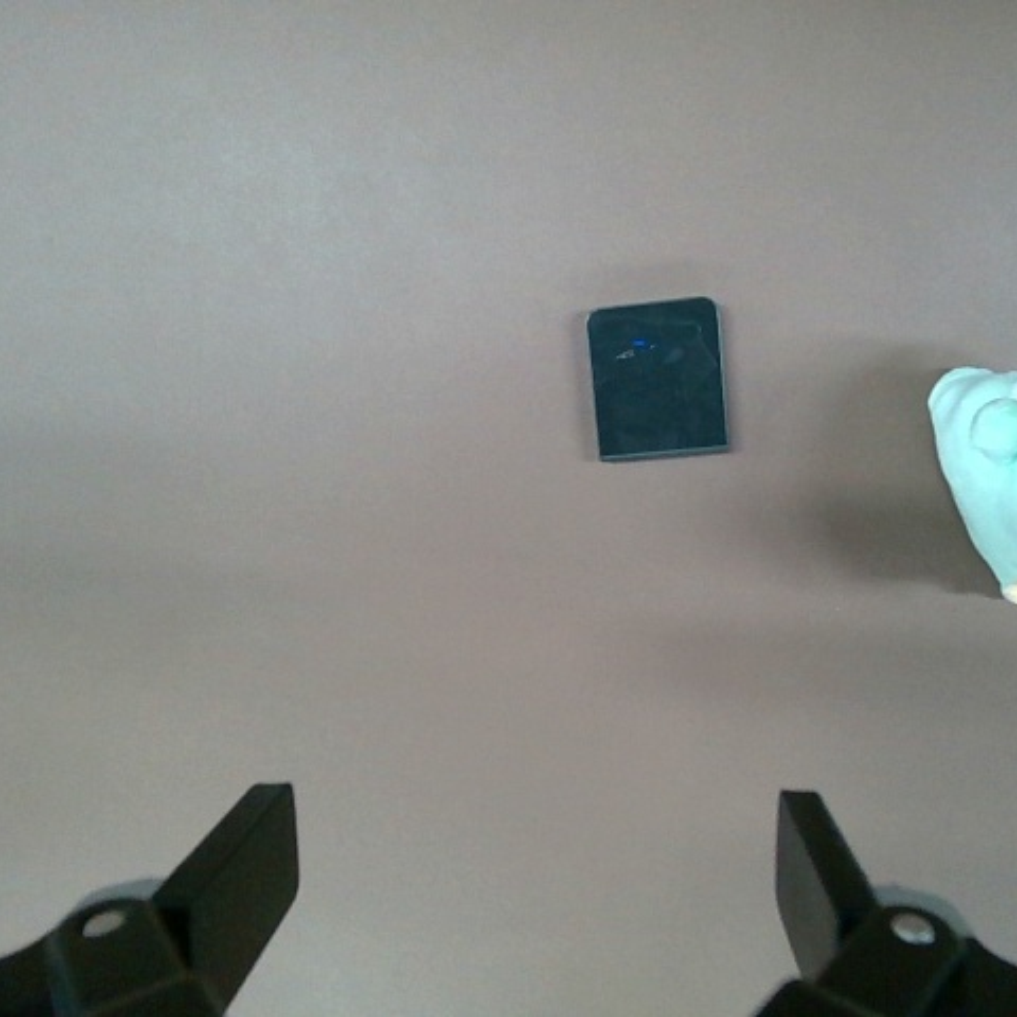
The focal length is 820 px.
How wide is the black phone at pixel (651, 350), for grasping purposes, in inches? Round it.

Around 3 inches across.

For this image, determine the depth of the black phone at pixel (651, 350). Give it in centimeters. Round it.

45 centimeters or so.

